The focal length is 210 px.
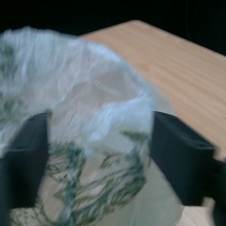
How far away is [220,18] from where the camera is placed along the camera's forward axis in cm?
140.8

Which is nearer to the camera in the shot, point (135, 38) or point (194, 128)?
point (194, 128)

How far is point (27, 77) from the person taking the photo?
15.3 centimetres

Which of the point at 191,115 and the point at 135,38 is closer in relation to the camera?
the point at 191,115

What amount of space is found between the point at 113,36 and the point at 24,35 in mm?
472

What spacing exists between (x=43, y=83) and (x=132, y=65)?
35.0 cm

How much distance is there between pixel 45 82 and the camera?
156 millimetres

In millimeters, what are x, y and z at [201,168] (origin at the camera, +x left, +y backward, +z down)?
(-29, -74, 19)

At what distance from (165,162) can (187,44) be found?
0.54 meters

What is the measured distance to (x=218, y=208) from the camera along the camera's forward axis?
0.07m

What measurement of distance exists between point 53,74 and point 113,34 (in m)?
0.49

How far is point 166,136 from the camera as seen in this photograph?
89 mm

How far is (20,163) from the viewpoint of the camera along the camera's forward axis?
0.06m

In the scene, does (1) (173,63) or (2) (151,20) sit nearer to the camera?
(1) (173,63)

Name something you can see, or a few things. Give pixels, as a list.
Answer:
- bag [63,134]

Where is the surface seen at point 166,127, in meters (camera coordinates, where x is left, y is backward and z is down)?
(-0.022, -0.089, 0.006)

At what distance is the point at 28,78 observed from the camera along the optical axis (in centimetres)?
15.3

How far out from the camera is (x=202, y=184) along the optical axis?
76mm
